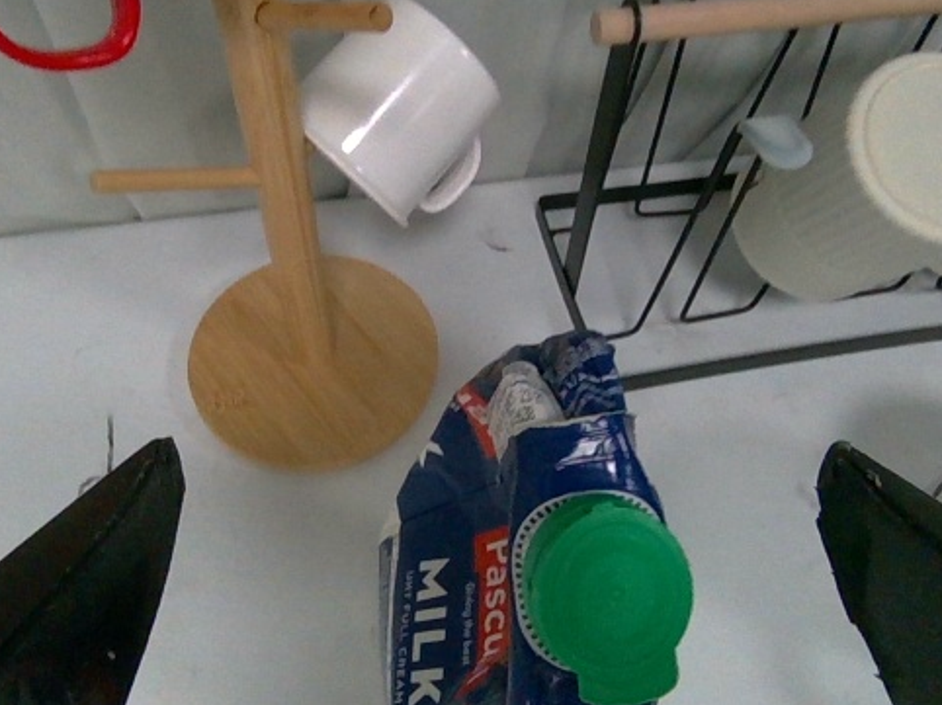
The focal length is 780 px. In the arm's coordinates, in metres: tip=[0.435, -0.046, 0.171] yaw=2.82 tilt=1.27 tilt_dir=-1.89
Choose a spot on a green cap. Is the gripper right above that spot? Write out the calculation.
Green cap: pixel (604, 600)
Where the gripper would land: (442, 697)
Offset right in the image ≈ 0.025 m
Offset up in the image ≈ -0.002 m
Image right, in the arm's axes = (cos(yaw), sin(yaw)) = (cos(2.82), sin(2.82)) = (-0.949, 0.316)
Image up, in the arm's axes = (-sin(yaw), cos(yaw)) = (-0.316, -0.949)
Move = offset right × image right + offset up × image up = 0.025 × (-0.949, 0.316) + (-0.002) × (-0.316, -0.949) = (-0.023, 0.010) m
Goal = tip + move = (0.435, -0.046) + (-0.023, 0.010) = (0.412, -0.036) m
Distance to move = √((-0.023)² + 0.010²) = 0.025 m
Lined up (within 0.02 m)? 0.025 ≥ 0.02, so no
